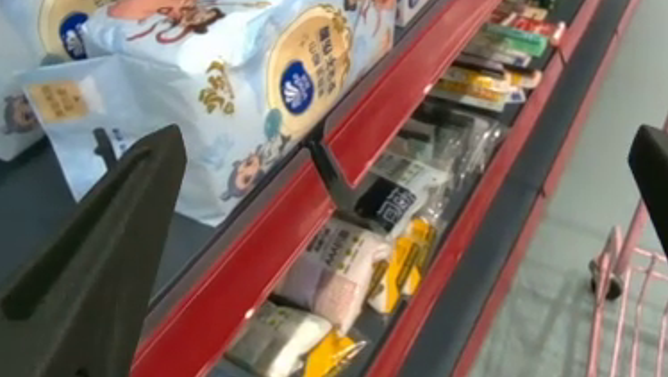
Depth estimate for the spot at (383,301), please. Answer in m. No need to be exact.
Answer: 0.75
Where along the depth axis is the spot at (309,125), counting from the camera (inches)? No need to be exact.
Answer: 14
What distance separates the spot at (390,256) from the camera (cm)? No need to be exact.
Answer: 74
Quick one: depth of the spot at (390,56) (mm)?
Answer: 419
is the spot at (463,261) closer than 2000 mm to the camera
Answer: Yes
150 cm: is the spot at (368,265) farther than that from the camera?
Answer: No
